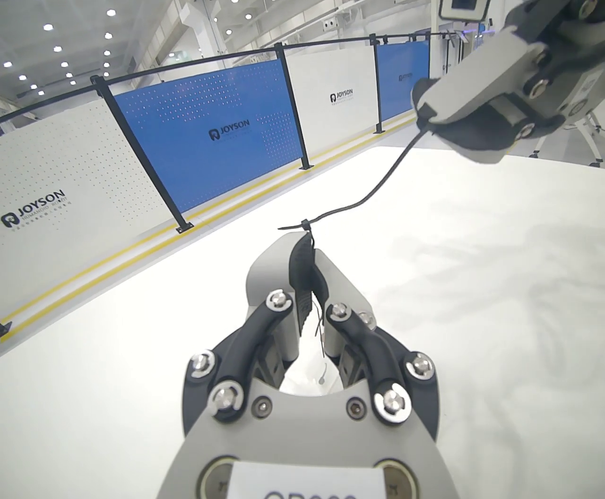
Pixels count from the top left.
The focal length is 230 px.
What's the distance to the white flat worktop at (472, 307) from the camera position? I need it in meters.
0.22
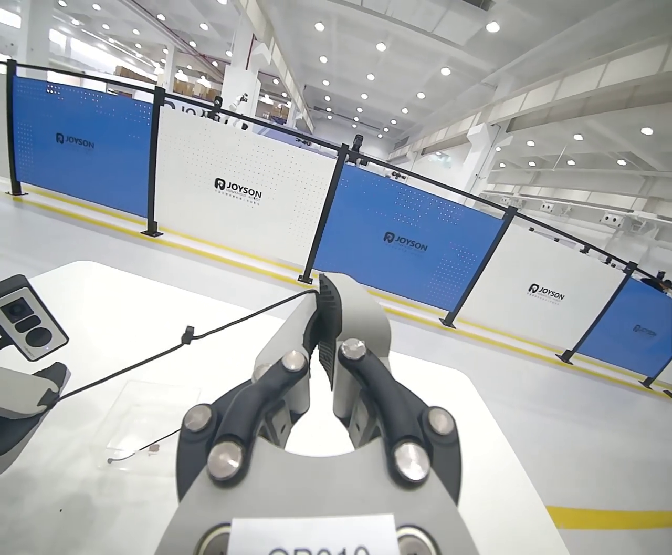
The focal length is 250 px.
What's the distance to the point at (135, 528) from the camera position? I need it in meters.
0.22
